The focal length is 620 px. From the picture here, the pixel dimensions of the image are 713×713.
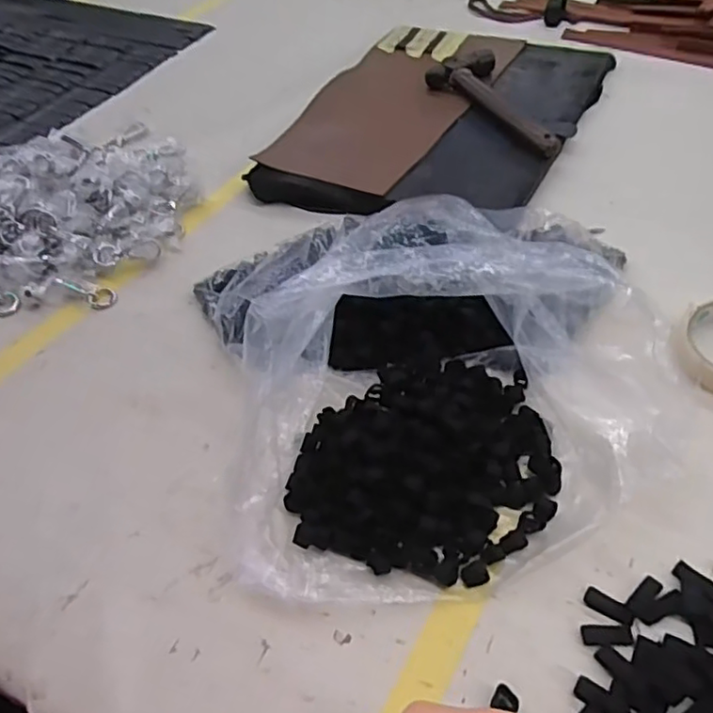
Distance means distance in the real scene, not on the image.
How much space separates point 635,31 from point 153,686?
85.6 centimetres

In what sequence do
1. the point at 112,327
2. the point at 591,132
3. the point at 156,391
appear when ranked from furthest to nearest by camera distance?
the point at 591,132, the point at 112,327, the point at 156,391

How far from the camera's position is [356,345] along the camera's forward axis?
446 mm

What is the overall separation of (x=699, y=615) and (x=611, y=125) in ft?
1.67

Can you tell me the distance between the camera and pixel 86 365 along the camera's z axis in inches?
18.63

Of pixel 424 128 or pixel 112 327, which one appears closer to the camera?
pixel 112 327

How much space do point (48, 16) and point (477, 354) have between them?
834 millimetres

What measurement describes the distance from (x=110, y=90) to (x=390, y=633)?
0.74 m

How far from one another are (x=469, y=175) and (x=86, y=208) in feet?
1.16

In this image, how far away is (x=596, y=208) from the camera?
563 mm

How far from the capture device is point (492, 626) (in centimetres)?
32.7

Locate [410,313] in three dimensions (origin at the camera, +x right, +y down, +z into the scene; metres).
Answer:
(0.038, -0.030, 0.441)

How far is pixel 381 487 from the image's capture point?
14.18 inches

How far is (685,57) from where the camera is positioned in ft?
2.39

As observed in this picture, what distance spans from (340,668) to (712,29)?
2.625 ft

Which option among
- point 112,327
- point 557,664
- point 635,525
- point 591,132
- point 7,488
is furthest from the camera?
point 591,132

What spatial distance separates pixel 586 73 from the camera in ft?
2.27

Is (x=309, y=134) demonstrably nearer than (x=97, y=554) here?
No

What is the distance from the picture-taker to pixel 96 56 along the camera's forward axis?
0.83 metres

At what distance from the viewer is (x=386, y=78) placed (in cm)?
71.7

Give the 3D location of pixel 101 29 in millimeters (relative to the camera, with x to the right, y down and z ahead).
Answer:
(-349, -445, 865)

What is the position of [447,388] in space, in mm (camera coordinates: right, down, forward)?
(61, 22, 411)

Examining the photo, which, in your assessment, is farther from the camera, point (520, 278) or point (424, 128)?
point (424, 128)
